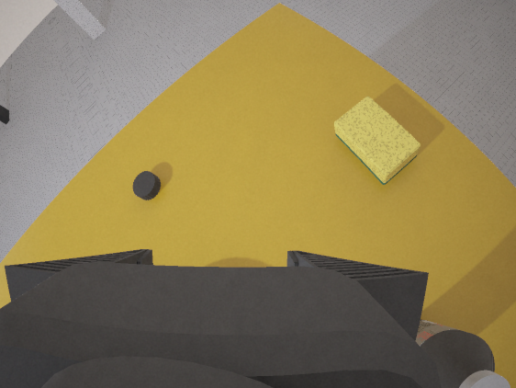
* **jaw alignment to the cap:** 12.6 cm to the left, 1.7 cm up
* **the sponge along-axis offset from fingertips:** 19.3 cm
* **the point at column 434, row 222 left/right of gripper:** right
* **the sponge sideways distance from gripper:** 16.8 cm to the right
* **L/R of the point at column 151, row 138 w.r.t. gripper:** left
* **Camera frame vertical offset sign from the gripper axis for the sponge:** up
